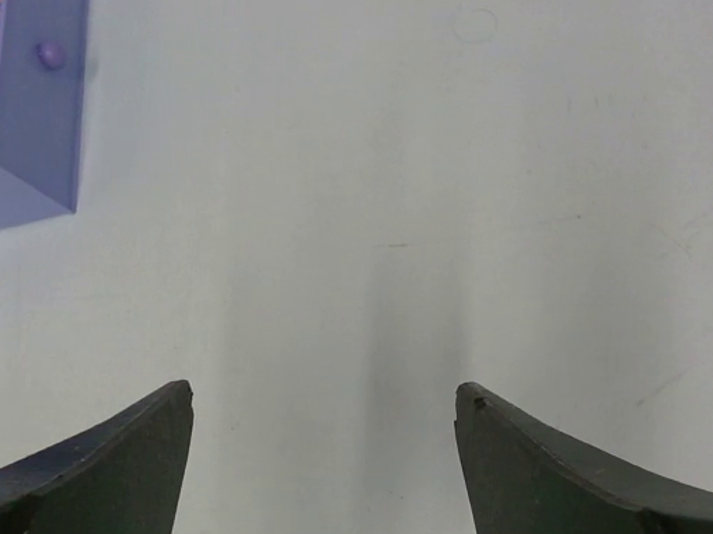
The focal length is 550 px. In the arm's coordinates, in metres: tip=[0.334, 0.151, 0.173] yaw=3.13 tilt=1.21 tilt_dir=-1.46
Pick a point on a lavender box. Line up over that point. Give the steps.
Lavender box: at (25, 175)
Going straight down, the gripper lands at: (417, 448)
Error right in the picture: about -0.239 m
Error up in the picture: about 0.180 m
Picture right, in the arm's axes = (cos(yaw), sin(yaw)) = (cos(3.13), sin(3.13)) = (-1.000, 0.012)
Picture up, in the arm's axes = (-sin(yaw), cos(yaw)) = (-0.012, -1.000)
Move = error right * picture right + error up * picture up = -0.239 * (-1.000, 0.012) + 0.180 * (-0.012, -1.000) = (0.237, -0.183) m
Goal = tip + move = (0.334, 0.151) + (0.237, -0.183) = (0.571, -0.032) m
Length of the move = sqrt(0.237^2 + (-0.183)^2) = 0.299 m
Lined up before moving (within 0.02 m)? 0.299 >= 0.02, so no
